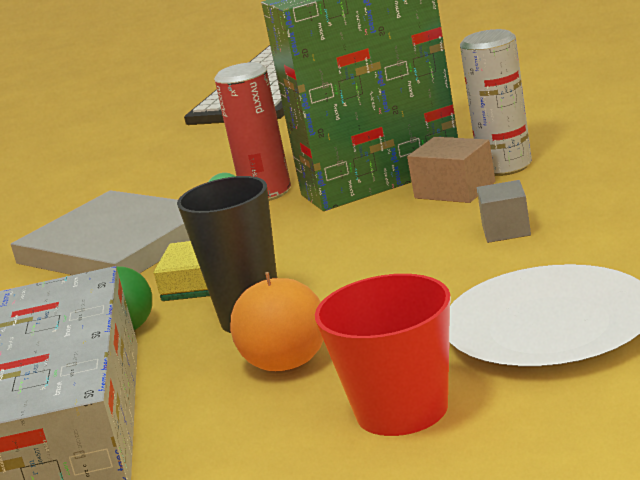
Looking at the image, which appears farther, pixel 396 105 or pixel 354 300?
pixel 396 105

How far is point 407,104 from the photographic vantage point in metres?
1.254

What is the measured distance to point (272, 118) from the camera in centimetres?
128.5

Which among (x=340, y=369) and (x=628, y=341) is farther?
(x=628, y=341)

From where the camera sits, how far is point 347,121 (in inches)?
48.61

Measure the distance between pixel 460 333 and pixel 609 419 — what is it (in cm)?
15.1

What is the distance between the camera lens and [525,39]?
1671 millimetres

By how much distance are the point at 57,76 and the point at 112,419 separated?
1199 millimetres

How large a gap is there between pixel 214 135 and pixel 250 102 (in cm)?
28.5

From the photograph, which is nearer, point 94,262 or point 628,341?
point 628,341

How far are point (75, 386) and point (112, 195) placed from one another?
51.4 cm

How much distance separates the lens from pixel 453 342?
0.936 m

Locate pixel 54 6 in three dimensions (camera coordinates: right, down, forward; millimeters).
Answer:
(-511, -449, 2480)

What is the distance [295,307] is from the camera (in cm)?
94.3

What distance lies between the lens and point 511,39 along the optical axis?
1208 millimetres

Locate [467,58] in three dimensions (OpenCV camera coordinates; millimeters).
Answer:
(139, -171, 1215)

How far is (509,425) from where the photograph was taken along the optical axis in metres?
0.849
